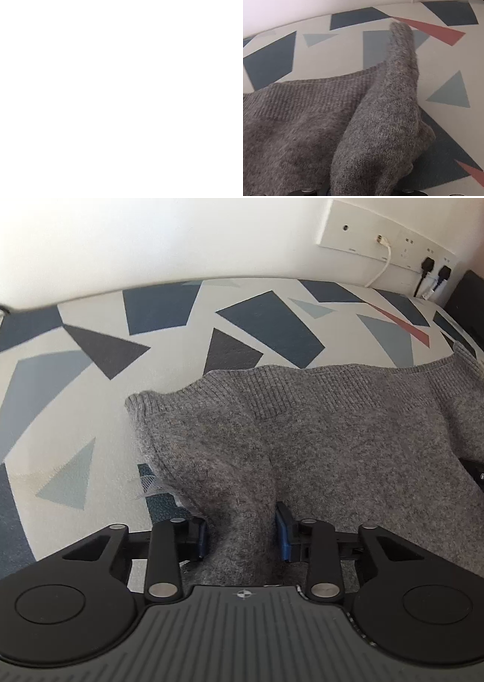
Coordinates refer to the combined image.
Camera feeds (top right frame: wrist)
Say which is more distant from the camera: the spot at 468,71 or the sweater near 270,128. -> The spot at 468,71 is the more distant one.
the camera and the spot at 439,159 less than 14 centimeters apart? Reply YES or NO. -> NO
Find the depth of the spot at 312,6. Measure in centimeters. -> It's roughly 44.9 centimeters from the lens.
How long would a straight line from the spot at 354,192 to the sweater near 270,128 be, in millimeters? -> It comes to 121 millimeters.
